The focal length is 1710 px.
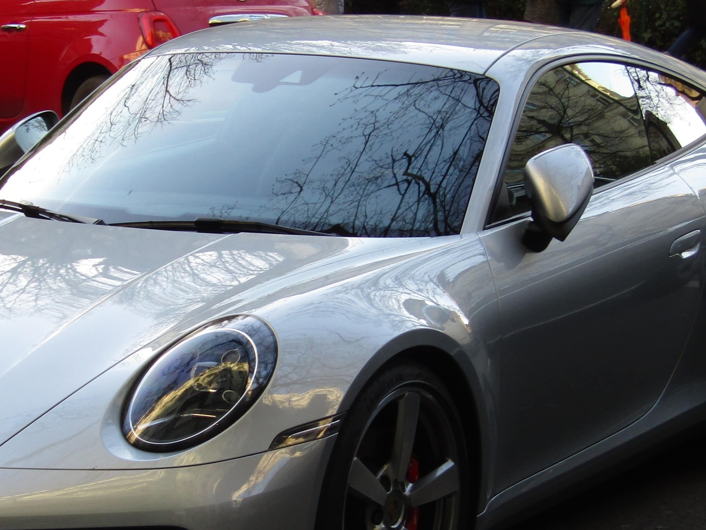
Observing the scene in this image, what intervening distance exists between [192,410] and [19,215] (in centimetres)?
127

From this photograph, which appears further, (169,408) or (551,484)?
(551,484)

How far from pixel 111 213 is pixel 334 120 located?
61 centimetres

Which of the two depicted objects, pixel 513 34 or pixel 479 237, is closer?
pixel 479 237

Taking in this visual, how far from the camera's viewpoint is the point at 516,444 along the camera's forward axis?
160 inches

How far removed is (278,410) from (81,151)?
5.17 feet

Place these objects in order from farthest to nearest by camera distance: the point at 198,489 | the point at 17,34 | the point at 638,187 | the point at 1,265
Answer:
the point at 17,34 → the point at 638,187 → the point at 1,265 → the point at 198,489

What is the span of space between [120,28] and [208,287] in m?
7.23

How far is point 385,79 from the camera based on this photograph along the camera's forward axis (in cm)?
446

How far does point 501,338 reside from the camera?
13.0ft

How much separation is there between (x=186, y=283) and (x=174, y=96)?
1.12 metres

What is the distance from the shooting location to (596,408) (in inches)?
172

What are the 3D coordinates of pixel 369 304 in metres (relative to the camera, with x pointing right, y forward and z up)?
(0.03, 3.63, -0.08)

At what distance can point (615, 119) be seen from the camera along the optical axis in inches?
190

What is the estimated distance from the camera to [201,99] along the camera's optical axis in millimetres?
4620

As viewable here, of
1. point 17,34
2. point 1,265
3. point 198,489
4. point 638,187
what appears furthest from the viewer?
point 17,34

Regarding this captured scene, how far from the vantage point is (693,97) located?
530cm

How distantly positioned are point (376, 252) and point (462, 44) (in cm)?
93

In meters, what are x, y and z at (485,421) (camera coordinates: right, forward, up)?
(0.30, 3.90, -0.35)

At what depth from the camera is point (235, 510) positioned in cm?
322

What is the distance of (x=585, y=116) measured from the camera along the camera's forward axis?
4.69 m

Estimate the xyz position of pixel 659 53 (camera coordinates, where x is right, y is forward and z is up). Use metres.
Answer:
(0.93, 5.32, 0.64)

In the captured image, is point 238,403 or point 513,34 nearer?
point 238,403
